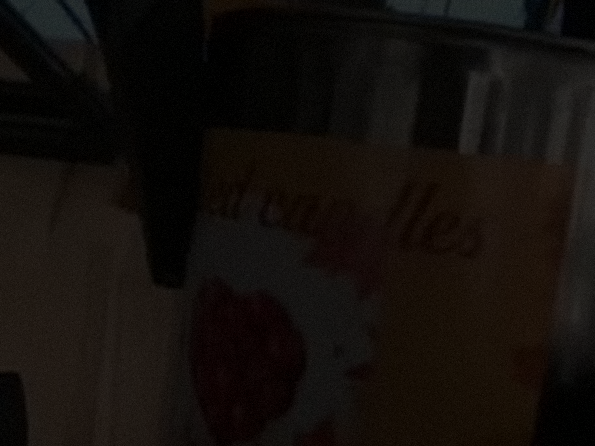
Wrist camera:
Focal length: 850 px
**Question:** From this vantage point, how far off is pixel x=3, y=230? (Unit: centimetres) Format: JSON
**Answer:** {"estimate_cm": 53.5}

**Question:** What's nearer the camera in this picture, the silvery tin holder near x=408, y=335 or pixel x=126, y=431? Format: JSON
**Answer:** {"estimate": "silvery tin holder near x=408, y=335"}

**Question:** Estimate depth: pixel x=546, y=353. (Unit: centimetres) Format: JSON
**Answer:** {"estimate_cm": 10.2}

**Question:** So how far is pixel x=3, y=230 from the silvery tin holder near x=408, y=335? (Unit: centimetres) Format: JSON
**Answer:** {"estimate_cm": 47.9}

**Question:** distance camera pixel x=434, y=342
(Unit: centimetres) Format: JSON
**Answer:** {"estimate_cm": 10.0}

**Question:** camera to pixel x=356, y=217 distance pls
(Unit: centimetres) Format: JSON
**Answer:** {"estimate_cm": 10.1}

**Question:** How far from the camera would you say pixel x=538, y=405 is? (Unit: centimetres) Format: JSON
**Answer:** {"estimate_cm": 10.3}

